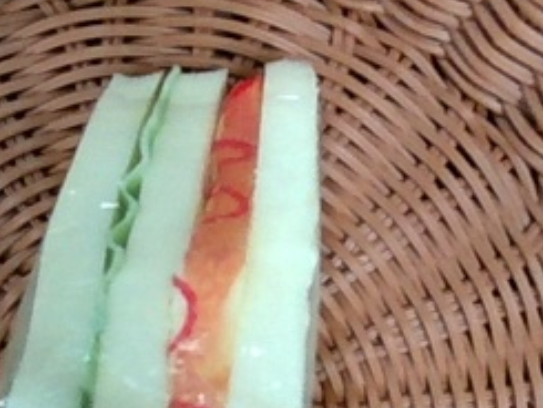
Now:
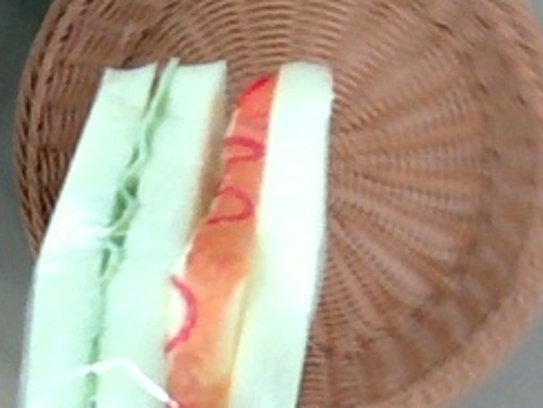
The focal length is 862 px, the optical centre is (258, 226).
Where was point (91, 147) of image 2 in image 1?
moved
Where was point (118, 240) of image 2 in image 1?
moved
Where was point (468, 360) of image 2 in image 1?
out of view
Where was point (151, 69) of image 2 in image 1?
moved
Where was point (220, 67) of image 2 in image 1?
moved
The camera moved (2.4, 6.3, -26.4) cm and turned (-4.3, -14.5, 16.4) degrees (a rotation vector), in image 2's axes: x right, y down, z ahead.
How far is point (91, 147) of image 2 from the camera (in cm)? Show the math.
In image 1: it moved, so can't triangulate
Estimated depth ≈ 17.7 cm
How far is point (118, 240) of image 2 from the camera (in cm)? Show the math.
In image 1: it moved, so can't triangulate
Estimated depth ≈ 16.1 cm
